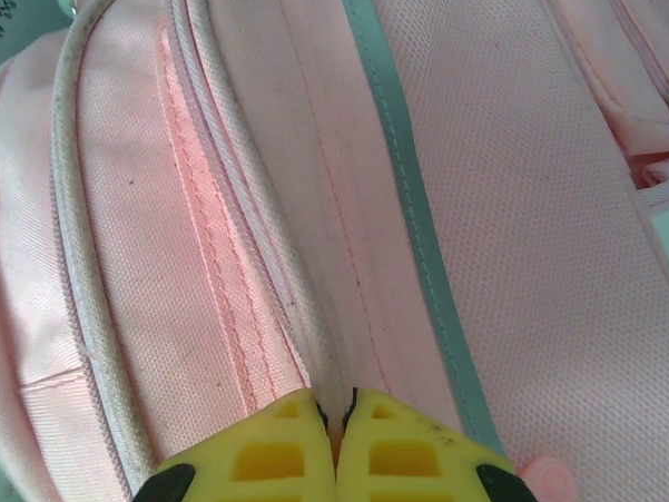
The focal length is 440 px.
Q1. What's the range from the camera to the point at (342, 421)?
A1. Approximately 7.7 centimetres

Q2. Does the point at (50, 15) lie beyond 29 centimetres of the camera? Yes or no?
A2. Yes

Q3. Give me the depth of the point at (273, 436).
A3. Approximately 7.1 centimetres

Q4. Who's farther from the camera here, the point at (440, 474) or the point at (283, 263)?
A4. The point at (283, 263)

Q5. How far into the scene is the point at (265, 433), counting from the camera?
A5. Approximately 7.2 centimetres

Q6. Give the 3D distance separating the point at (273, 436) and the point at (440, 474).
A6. Approximately 2.7 centimetres

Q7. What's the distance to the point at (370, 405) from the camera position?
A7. Approximately 8.2 centimetres

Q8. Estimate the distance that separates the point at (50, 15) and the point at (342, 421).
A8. Approximately 67.7 centimetres

